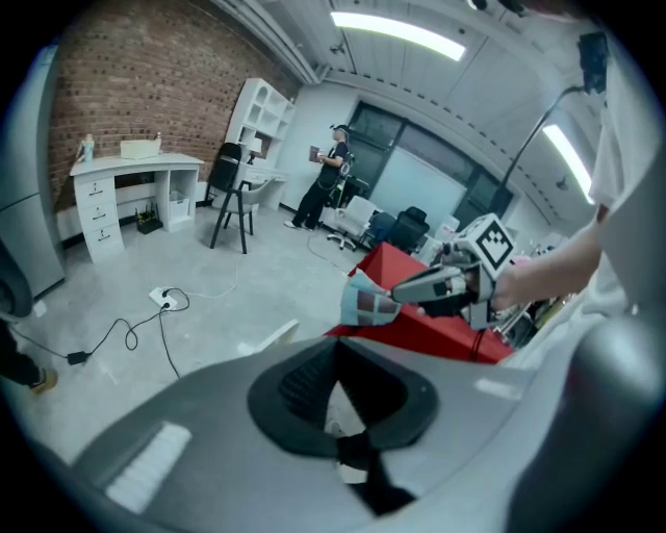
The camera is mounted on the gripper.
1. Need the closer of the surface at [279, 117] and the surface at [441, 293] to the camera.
The surface at [441, 293].
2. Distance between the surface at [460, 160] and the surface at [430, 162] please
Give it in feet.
2.1 feet.
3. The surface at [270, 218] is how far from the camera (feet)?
8.1 feet.
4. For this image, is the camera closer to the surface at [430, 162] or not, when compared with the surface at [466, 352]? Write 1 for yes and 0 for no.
0
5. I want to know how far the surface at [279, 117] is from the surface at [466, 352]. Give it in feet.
10.7 feet.
